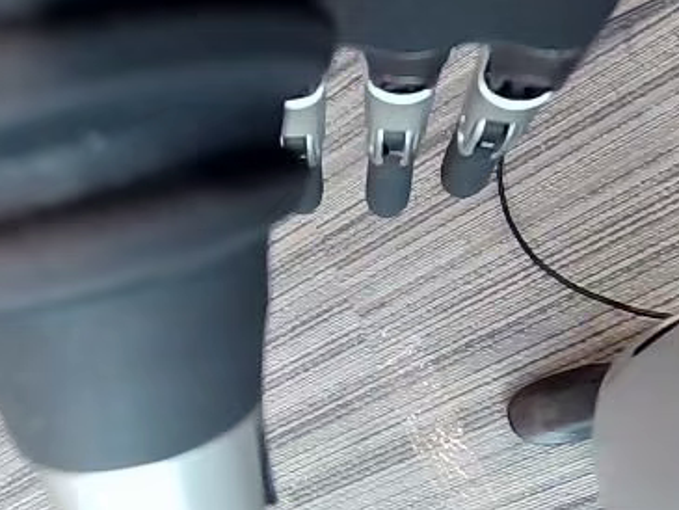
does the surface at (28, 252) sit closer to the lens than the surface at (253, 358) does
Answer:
Yes.
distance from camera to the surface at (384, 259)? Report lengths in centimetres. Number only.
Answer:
67.9
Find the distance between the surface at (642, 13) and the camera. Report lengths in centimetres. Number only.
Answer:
64.4
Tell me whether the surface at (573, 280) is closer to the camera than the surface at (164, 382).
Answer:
No.
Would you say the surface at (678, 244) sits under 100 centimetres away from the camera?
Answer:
Yes.
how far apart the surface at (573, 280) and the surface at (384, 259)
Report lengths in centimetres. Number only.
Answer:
20.7
